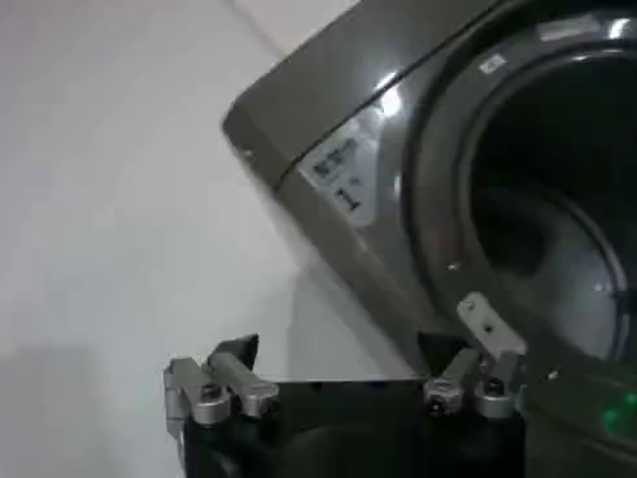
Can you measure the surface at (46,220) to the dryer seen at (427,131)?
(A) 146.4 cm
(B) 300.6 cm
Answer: A
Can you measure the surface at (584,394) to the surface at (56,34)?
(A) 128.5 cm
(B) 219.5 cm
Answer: B
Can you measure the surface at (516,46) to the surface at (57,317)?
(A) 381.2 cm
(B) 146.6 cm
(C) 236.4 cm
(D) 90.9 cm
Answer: B
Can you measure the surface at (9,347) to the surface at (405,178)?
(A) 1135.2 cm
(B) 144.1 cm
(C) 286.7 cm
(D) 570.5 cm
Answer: B
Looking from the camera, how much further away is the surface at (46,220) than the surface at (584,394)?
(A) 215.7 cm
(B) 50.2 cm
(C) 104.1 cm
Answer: C
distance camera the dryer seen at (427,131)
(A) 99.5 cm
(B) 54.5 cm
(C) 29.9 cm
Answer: B
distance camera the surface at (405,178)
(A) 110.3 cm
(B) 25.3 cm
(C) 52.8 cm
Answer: C
